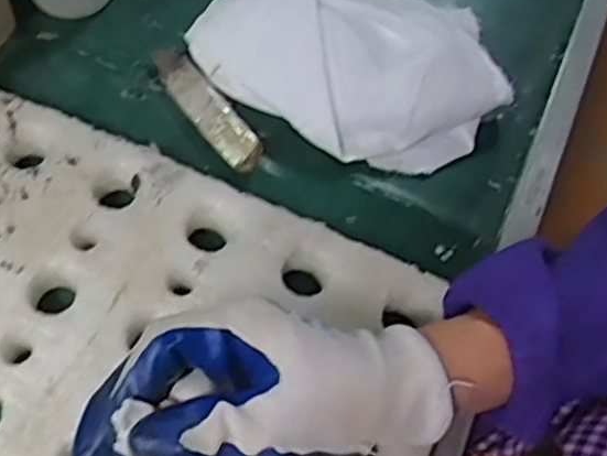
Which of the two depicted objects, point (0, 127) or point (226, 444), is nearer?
point (226, 444)

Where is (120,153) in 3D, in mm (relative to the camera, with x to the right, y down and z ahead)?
(-111, -45, 437)

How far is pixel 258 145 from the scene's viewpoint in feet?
1.585

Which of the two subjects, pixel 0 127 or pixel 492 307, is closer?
pixel 492 307

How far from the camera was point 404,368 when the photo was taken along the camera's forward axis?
0.339 meters

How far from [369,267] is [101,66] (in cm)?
23.6

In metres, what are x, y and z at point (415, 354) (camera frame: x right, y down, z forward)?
(0.051, 0.057, 0.346)

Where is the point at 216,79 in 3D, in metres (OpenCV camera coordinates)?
(-0.060, -0.103, 0.501)

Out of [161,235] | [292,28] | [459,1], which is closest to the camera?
[161,235]

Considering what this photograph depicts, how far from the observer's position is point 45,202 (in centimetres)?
41.8

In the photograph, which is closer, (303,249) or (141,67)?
(303,249)

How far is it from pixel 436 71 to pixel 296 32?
98 mm

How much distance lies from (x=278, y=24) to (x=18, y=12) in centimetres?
18.6

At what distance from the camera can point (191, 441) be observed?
29.3cm

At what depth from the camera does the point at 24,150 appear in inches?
17.79

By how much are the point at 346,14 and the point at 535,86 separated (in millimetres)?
164

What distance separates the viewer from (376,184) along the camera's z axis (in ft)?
1.606

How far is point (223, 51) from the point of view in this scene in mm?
497

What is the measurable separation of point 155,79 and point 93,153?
0.094 m

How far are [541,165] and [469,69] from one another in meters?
0.085

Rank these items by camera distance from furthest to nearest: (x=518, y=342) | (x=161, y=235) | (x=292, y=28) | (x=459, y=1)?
(x=459, y=1), (x=292, y=28), (x=161, y=235), (x=518, y=342)

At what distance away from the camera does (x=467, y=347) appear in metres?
0.356

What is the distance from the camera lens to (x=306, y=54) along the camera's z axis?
486mm
